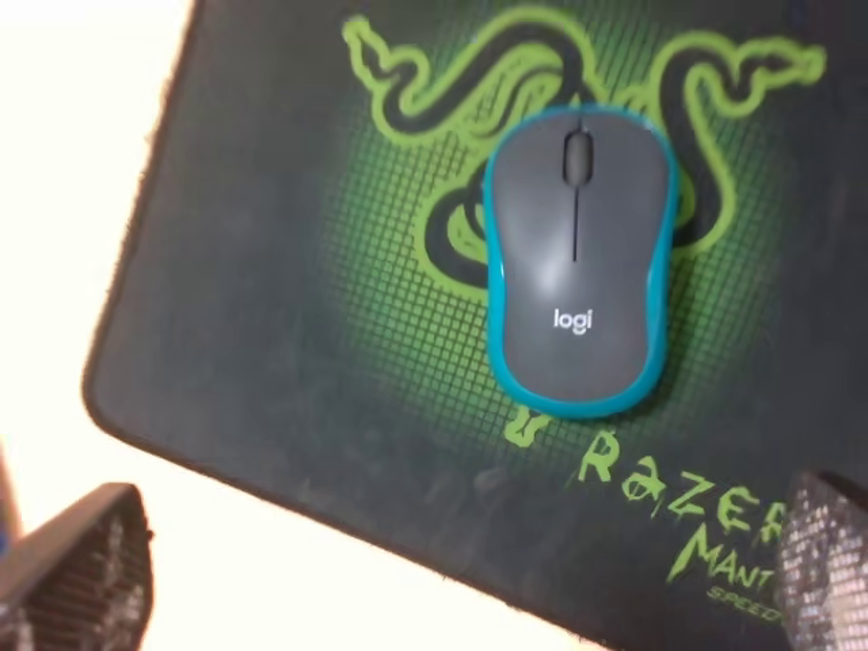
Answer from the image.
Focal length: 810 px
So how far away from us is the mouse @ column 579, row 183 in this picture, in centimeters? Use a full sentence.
The range from the camera to the mouse @ column 579, row 183 is 24.8 centimeters.
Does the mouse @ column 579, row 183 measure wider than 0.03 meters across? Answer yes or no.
yes
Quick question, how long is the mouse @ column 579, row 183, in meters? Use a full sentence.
In real life, the mouse @ column 579, row 183 is about 0.097 meters long.
